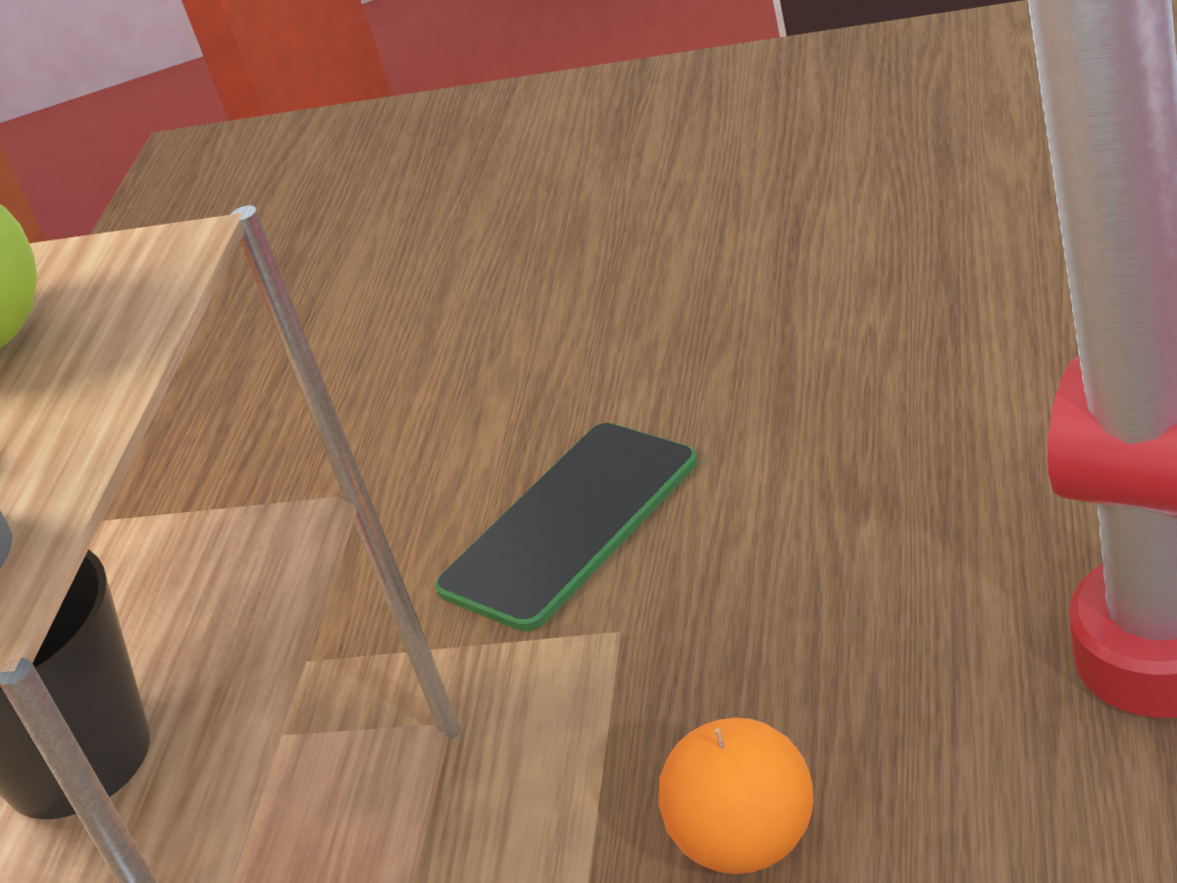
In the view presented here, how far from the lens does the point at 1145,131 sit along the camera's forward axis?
2.163 ft

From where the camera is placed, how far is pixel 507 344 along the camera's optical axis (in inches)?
46.95

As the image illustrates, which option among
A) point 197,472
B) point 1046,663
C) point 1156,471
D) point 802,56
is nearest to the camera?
point 1156,471

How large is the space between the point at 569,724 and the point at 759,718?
0.093 metres

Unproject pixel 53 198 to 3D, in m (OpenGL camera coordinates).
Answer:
(-0.898, 0.408, -3.185)

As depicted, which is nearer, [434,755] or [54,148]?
[434,755]

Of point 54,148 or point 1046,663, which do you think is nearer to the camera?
point 1046,663

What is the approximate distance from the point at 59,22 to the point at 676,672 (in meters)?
2.813

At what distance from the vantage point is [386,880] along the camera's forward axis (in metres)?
0.856

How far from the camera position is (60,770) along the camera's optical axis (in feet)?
1.889

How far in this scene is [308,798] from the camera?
0.909m

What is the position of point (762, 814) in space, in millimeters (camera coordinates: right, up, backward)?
(72, -155, -786)

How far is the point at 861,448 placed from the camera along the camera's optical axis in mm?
1031

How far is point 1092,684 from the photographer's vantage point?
84.8 cm

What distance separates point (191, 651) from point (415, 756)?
0.553 ft

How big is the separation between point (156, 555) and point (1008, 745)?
387 mm

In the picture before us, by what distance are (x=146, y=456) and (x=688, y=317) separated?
0.350 metres

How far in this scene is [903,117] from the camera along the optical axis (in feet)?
4.262

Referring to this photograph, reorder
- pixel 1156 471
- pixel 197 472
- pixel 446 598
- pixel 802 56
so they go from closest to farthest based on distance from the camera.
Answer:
pixel 1156 471 < pixel 446 598 < pixel 197 472 < pixel 802 56

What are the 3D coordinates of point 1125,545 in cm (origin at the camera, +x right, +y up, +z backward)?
(22.6, -4.4, -80.0)

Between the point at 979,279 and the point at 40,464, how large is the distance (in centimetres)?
65.0

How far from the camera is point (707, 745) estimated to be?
803 millimetres
